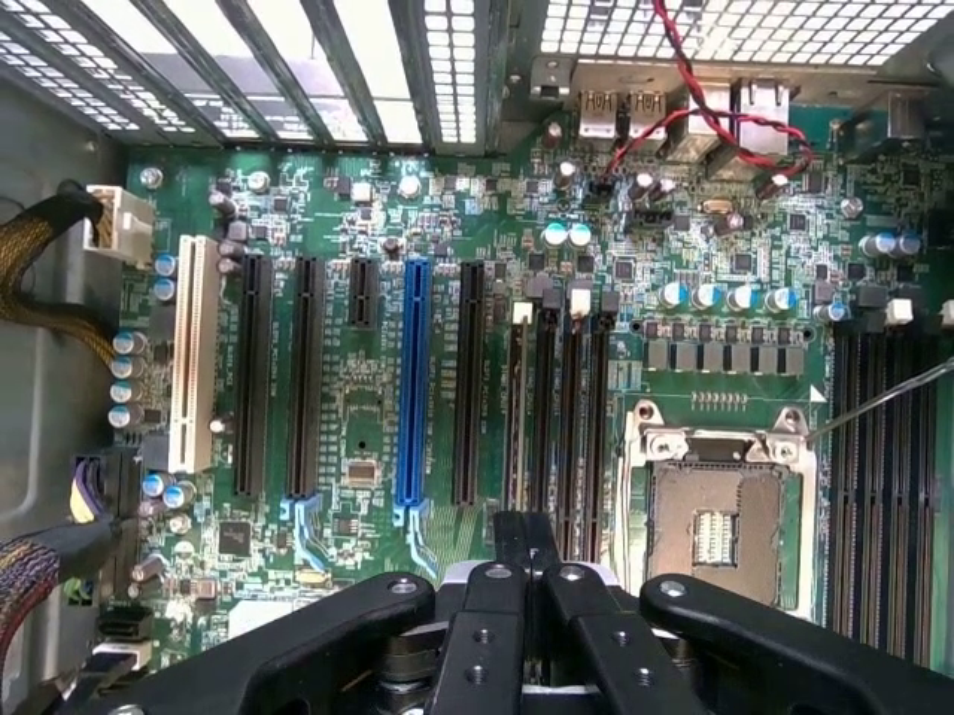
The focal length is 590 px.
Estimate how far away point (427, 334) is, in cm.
22.0
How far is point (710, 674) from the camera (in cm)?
9.8
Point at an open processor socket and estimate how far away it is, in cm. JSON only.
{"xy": [723, 513], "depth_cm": 22.1}
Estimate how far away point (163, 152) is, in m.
0.226
